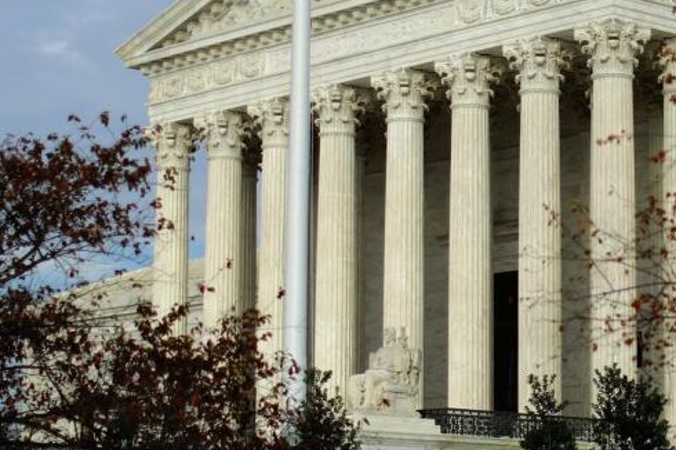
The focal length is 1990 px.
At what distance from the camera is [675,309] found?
20.6m

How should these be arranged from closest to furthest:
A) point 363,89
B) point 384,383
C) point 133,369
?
point 133,369
point 384,383
point 363,89

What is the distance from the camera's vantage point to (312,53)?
65041mm

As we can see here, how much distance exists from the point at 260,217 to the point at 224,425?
42078 mm

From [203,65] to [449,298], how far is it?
13884 mm

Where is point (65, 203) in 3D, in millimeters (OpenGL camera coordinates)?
(-3549, 291, -26483)

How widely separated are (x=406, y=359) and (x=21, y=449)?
24.3 m

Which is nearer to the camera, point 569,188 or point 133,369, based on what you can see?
point 133,369

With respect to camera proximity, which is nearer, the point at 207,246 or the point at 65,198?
the point at 65,198

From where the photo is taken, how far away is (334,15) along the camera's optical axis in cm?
6265

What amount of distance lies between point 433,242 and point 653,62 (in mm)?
13297

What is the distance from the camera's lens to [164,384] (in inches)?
1049

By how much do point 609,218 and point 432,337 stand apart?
14014 millimetres

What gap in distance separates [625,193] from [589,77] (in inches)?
298

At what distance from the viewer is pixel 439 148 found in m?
69.5

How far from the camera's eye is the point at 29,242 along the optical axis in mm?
26687

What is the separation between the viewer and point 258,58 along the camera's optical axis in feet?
219

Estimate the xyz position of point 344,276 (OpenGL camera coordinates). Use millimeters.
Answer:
(202, -1606, -62299)

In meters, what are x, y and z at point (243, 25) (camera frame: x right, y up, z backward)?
(-3.16, 6.67, -66.78)

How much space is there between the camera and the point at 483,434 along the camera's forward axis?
2043 inches

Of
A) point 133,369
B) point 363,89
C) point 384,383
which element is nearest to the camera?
point 133,369

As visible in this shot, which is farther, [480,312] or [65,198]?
[480,312]

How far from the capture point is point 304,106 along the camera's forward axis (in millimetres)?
40844
